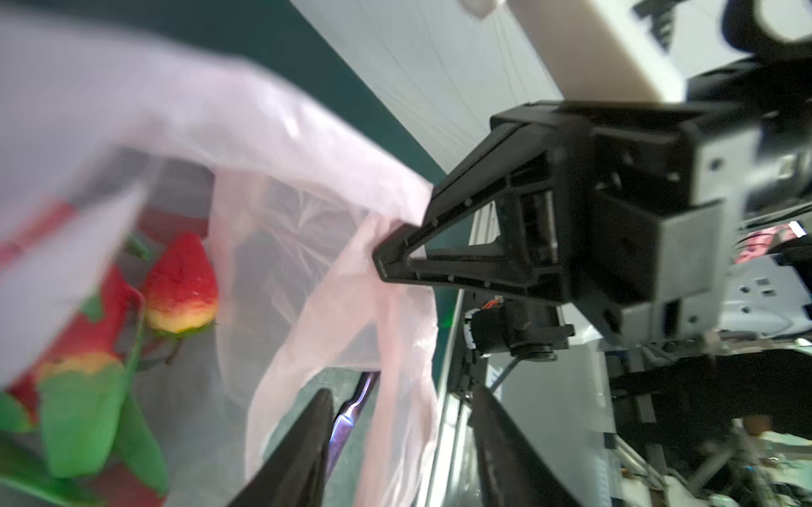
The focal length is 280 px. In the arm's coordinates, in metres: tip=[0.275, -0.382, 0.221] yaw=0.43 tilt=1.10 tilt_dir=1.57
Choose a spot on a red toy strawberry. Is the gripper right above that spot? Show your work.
Red toy strawberry: at (182, 285)
Where the gripper would land: (240, 410)
Offset right in the image ≈ -0.066 m
Offset up in the image ≈ 0.073 m
Image right, in the arm's axes = (cos(yaw), sin(yaw)) = (cos(0.43), sin(0.43)) = (0.909, 0.417)
Image up, in the arm's axes = (-sin(yaw), cos(yaw)) = (-0.417, 0.909)
Move = offset right × image right + offset up × image up = -0.066 × (0.909, 0.417) + 0.073 × (-0.417, 0.909) = (-0.090, 0.039) m
Goal = tip + move = (0.275, -0.382) + (-0.090, 0.039) = (0.185, -0.343) m
Length of the move = √((-0.090)² + 0.039²) = 0.098 m
Lined up (within 0.02 m)? 0.098 ≥ 0.02, so no
